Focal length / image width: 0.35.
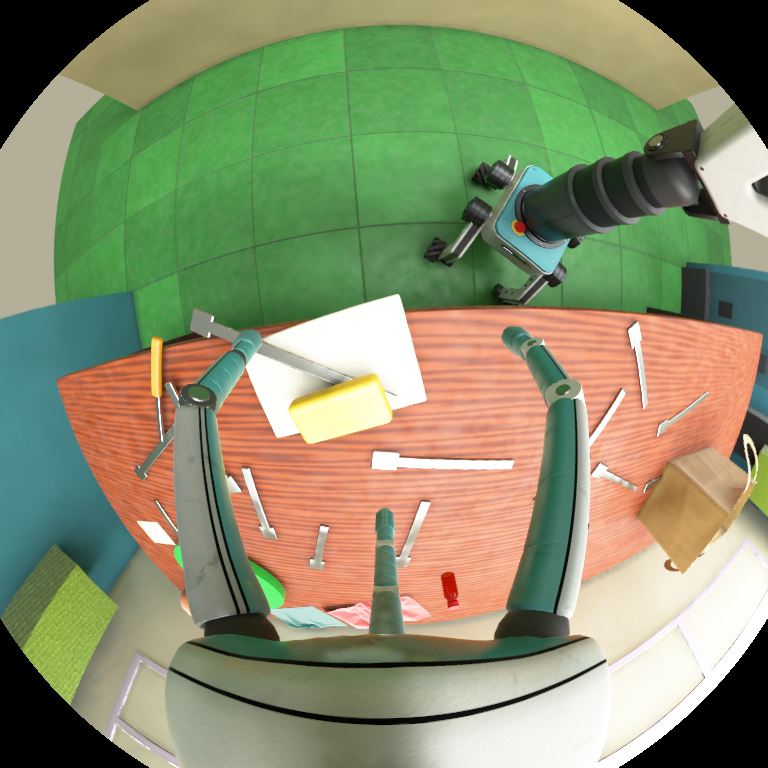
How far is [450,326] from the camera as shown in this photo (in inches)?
12.62

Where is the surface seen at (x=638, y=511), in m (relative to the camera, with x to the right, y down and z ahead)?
(0.748, 0.375, 0.481)

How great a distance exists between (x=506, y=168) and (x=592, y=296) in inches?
32.42

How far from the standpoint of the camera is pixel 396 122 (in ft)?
2.52

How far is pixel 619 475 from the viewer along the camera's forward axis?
419mm

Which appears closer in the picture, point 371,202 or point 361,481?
point 361,481

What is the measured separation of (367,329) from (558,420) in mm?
268

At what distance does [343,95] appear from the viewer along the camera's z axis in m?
0.70

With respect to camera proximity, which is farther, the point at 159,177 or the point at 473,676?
the point at 159,177

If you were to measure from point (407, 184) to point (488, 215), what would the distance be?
0.45 meters

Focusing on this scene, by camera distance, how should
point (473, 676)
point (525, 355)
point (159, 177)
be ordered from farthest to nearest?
1. point (159, 177)
2. point (525, 355)
3. point (473, 676)

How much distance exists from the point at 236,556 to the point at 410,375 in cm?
30.4

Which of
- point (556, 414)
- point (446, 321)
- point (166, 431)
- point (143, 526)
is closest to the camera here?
point (556, 414)

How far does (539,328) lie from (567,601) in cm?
35.8

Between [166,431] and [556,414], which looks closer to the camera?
[556,414]

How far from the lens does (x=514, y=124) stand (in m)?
0.74

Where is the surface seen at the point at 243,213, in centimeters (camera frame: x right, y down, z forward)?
(-60.7, -73.6, 90.0)

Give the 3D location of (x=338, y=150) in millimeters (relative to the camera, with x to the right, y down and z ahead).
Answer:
(-188, -967, 819)

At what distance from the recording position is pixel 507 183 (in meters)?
0.61

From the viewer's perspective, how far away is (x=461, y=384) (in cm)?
34.6

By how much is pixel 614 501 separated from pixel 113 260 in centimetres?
242.9

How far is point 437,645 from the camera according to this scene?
2.1cm

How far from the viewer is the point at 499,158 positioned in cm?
81.5
